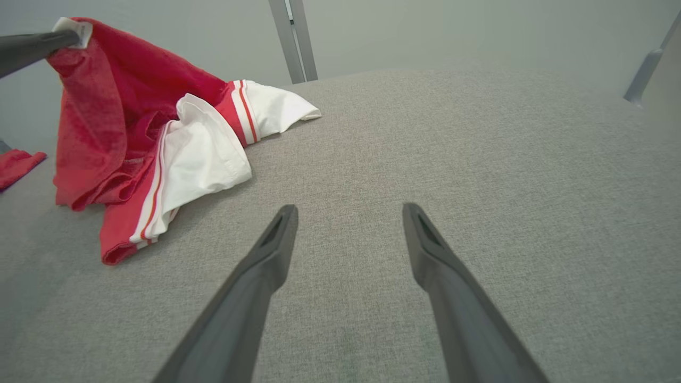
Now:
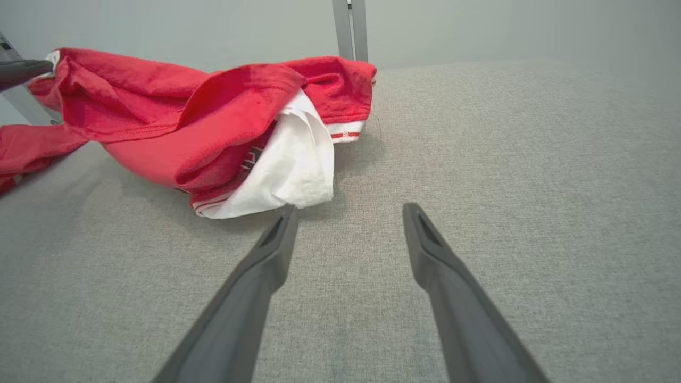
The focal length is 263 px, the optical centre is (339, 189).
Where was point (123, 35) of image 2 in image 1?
hidden
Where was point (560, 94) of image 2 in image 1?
[478, 86]
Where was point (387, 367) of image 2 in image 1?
[319, 350]
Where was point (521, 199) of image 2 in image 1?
[439, 182]
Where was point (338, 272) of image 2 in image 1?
hidden
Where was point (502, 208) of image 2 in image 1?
[422, 192]
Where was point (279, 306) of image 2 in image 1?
hidden
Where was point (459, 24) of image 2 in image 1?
[397, 30]
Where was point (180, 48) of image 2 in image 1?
hidden
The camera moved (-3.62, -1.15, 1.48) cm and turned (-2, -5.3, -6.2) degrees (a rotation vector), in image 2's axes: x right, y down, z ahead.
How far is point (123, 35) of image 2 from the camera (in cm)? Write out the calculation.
In image 1: hidden, so can't triangulate
Depth ~ 69.7 cm
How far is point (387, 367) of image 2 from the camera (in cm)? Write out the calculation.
In image 1: (319, 350)
Lens distortion: small
Corrected for the turn = (319, 350) rotated by (2, 5.3, 6.2) degrees = (327, 335)
Parallax in x = 327 - 387 = -60 px
Pixels from centre = 327 - 339 = -12 px
Depth = (focal length * move right - pixels from centre * move ahead) / parallax = (263 * (-3.62) - (-12) * 1.48) / (-60) = (-952.06 - (-17.76)) / (-60) = -934.3 / (-60) = 15.6 cm
